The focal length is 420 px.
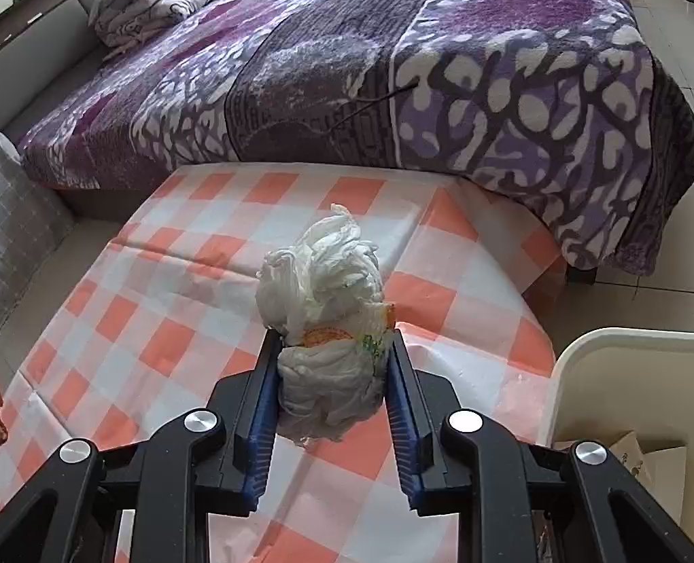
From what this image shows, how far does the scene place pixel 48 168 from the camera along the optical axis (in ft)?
3.425

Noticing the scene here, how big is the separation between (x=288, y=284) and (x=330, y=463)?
0.669ft

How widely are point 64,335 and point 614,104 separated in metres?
0.703

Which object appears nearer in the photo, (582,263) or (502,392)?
(502,392)

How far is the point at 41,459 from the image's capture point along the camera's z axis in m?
0.363

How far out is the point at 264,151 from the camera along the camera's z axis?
0.555 m

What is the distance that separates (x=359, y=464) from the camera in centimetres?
26.9

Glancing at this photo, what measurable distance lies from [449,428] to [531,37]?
41.8cm

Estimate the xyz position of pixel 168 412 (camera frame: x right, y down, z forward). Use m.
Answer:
(-0.163, 0.125, 0.351)

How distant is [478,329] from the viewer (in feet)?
1.038

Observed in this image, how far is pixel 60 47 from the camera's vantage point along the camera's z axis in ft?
4.508

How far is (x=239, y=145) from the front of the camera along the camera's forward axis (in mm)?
572

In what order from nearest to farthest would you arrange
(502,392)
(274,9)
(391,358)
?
(391,358) < (502,392) < (274,9)

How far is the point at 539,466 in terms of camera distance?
0.229ft

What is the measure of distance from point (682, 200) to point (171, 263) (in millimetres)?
815

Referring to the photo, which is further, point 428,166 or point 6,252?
point 6,252

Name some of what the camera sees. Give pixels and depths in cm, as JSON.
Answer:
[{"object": "table", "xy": [173, 286], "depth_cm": 44.5}, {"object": "crumpled white plastic bag", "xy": [330, 300], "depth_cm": 11.2}]

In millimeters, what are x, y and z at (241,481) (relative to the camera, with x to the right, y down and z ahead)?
(-18, 36, 67)
